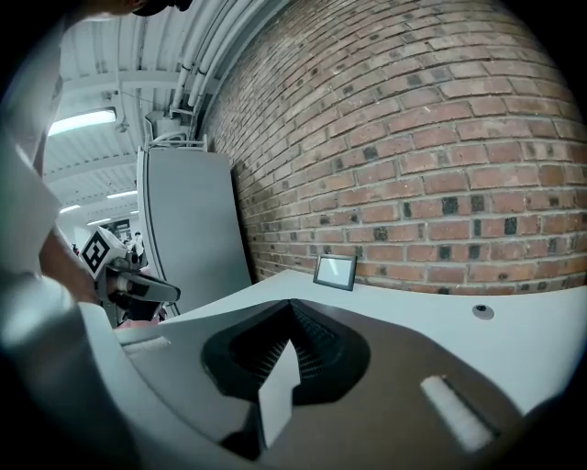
Estimate depth: pixel x=297, y=181. In centimeters, please. Answer: The camera is 54.2 centimetres from pixel x=297, y=181.
Hey, which is nearer the camera, pixel x=413, y=281 or pixel x=337, y=267? Answer: Pretty sure it's pixel x=413, y=281.
Checking: how far is pixel x=198, y=197 from my camera right now? In centimeters, please. Answer: I'd estimate 68.2 centimetres.
Pixel x=192, y=175 to pixel x=240, y=125, how far? In centimeters, please. Answer: Around 47.3 centimetres, point to point.
How far away does pixel x=371, y=247 sit from the point where this was shot? In centimeters, please. Answer: Somewhere near 39.4 centimetres.
is pixel x=240, y=125 closer than 150 centimetres to the camera Answer: Yes.
